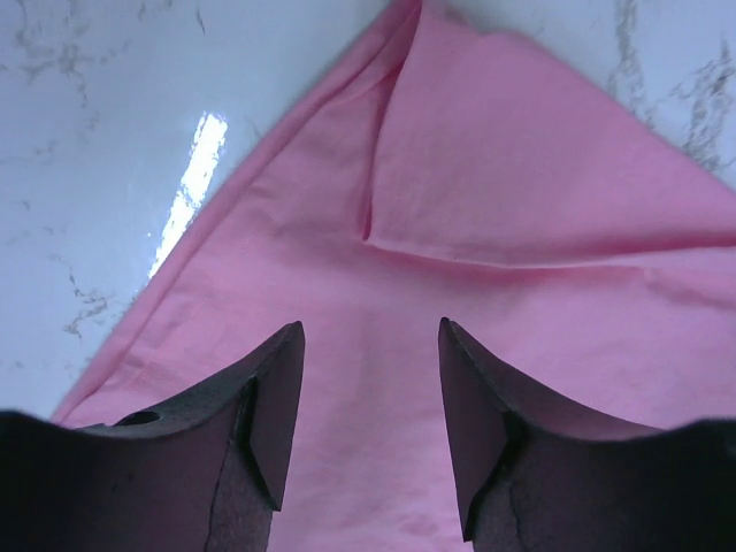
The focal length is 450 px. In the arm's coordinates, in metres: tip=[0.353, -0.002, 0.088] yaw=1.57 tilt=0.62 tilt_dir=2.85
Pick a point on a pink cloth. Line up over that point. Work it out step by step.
Pink cloth: pixel (453, 177)
Where the gripper would land: (339, 272)
Gap right in the picture ~ 0.056 m
Gap up in the picture ~ 0.045 m
Picture right, in the arm's axes = (cos(yaw), sin(yaw)) = (cos(1.57), sin(1.57)) = (0.001, 1.000)
Picture up, in the arm's axes = (-sin(yaw), cos(yaw)) = (-1.000, 0.001)
Move = gap right * picture right + gap up * picture up = 0.056 * (0.001, 1.000) + 0.045 * (-1.000, 0.001) = (-0.045, 0.056) m
Goal = tip + move = (0.353, -0.002) + (-0.045, 0.056) = (0.308, 0.054) m
Distance to move = sqrt((-0.045)**2 + 0.056**2) = 0.072 m
Lined up before moving (within 0.02 m)? 0.072 >= 0.02, so no
